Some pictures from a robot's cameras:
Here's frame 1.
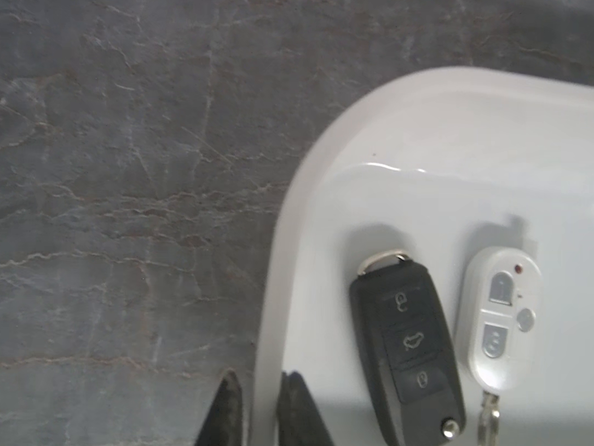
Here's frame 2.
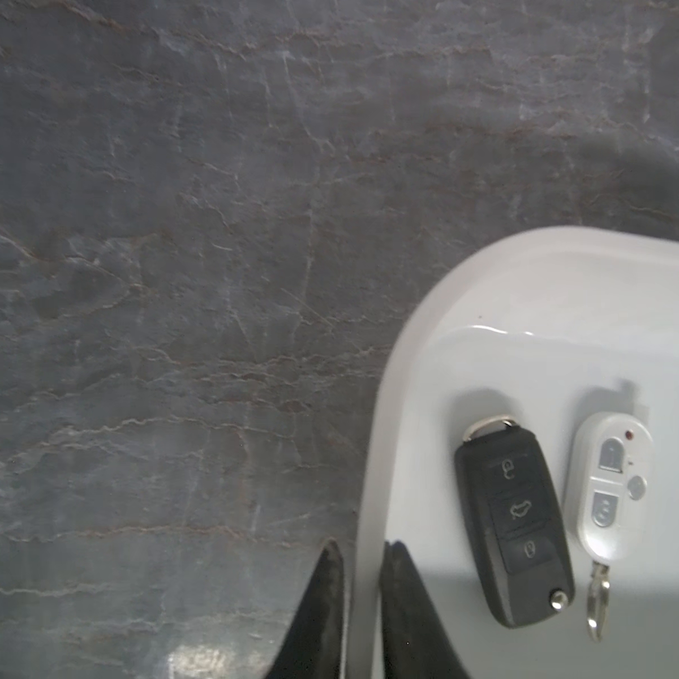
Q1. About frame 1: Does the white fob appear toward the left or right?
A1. Right.

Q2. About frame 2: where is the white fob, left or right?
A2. Right.

